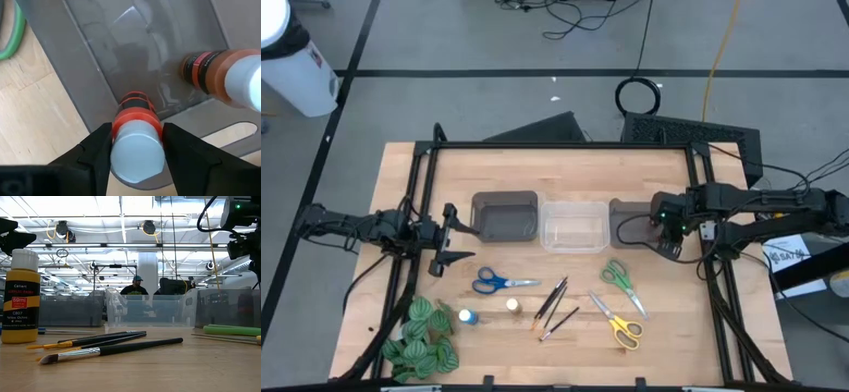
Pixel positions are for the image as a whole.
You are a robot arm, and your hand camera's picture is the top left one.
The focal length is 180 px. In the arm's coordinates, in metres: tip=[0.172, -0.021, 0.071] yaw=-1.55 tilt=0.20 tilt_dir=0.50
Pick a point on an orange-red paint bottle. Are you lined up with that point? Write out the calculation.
Orange-red paint bottle: at (135, 155)
Where the gripper would land: (137, 128)
Gap right in the image ≈ 0.000 m
Gap up in the image ≈ -0.002 m
Image right, in the arm's axes = (cos(yaw), sin(yaw)) = (cos(-1.55), sin(-1.55)) = (0.021, -1.000)
Image up, in the arm's axes = (-sin(yaw), cos(yaw)) = (1.000, 0.021)
Move = gap right × image right + gap up × image up = 0.000 × (0.021, -1.000) + (-0.002) × (1.000, 0.021) = (-0.002, 0.000) m
Goal = tip + move = (0.172, -0.021) + (-0.002, 0.000) = (0.170, -0.021) m
Distance to move = √((-0.002)² + 0.000²) = 0.002 m
Lined up (within 0.02 m)? 0.002 < 0.02, so yes
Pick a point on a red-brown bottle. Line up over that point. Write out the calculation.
Red-brown bottle: at (233, 77)
Where the gripper would land: (137, 128)
Gap right in the image ≈ 0.047 m
Gap up in the image ≈ 0.033 m
Image right, in the arm's axes = (cos(yaw), sin(yaw)) = (cos(-1.55), sin(-1.55)) = (0.021, -1.000)
Image up, in the arm's axes = (-sin(yaw), cos(yaw)) = (1.000, 0.021)
Move = gap right × image right + gap up × image up = 0.047 × (0.021, -1.000) + 0.033 × (1.000, 0.021) = (0.034, -0.046) m
Goal = tip + move = (0.172, -0.021) + (0.034, -0.046) = (0.206, -0.067) m
Distance to move = √(0.034² + (-0.046)²) = 0.057 m
Lined up to begin with (within 0.02 m)? 0.057 ≥ 0.02, so no
